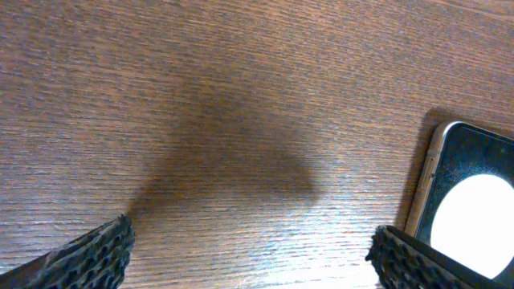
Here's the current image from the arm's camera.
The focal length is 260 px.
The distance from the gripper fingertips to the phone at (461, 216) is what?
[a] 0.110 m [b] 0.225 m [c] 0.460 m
a

